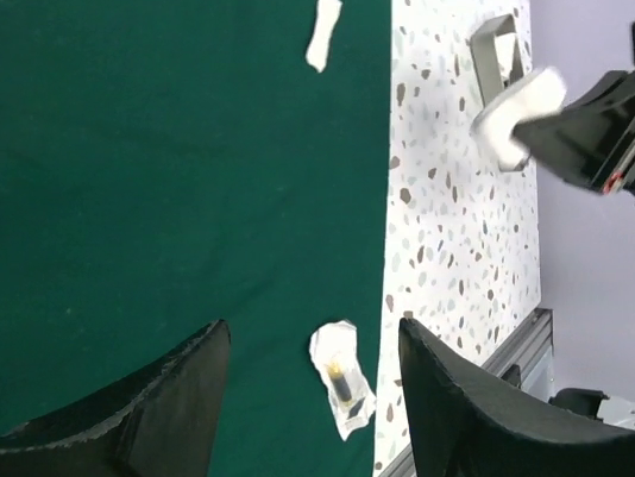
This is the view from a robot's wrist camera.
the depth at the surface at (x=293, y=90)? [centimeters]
35.0 centimeters
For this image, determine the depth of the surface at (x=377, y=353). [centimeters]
44.3 centimeters
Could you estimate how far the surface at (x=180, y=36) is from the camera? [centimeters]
28.1 centimeters
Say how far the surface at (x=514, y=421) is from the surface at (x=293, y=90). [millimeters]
317 millimeters
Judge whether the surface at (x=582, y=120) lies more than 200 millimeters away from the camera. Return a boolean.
True
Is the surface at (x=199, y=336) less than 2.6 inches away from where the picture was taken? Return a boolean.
False
